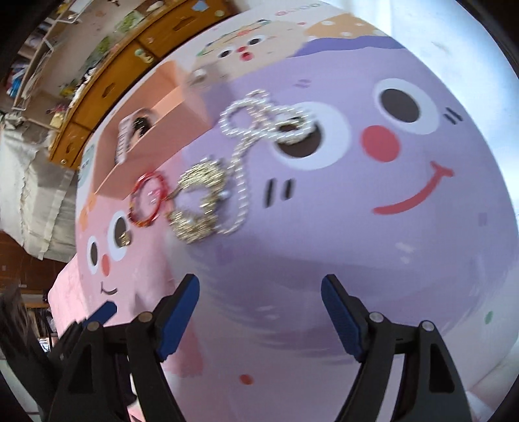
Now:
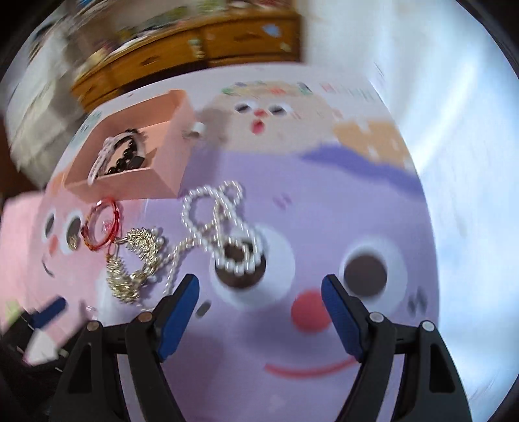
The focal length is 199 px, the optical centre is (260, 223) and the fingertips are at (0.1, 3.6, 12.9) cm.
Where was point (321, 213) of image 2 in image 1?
[337, 78]
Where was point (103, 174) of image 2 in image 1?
[132, 148]
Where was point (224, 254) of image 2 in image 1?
[282, 132]
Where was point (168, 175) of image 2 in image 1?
[196, 109]
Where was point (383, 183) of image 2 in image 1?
[368, 48]
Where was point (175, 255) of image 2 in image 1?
[237, 161]
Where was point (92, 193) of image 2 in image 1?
[127, 178]
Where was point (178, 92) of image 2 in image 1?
[165, 65]
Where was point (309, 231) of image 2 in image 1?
[337, 91]
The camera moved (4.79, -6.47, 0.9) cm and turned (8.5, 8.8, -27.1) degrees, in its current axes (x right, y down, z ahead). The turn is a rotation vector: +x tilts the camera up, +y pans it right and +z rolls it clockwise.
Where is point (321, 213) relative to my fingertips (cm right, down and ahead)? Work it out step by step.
In image 1: (337, 78)
Lens distortion: too large to triangulate
Estimated depth ~ 16.2 cm
Right of the camera ~ 5.2 cm
Down from the camera ~ -0.8 cm
Offset = (right, down, depth) - fingertips = (5.2, -0.8, 16.2) - (0.1, 3.6, 12.9) = (5.1, -4.4, 3.3) cm
Between the fingers? no
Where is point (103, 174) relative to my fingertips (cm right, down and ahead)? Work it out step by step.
In image 1: (132, 148)
Lens distortion: too large to triangulate
Estimated depth ~ 15.2 cm
Right of the camera ~ -16.1 cm
Down from the camera ~ -5.0 cm
Offset = (right, down, depth) - fingertips = (-16.1, -5.0, 15.2) - (0.1, 3.6, 12.9) = (-16.2, -8.6, 2.3) cm
Between the fingers? no
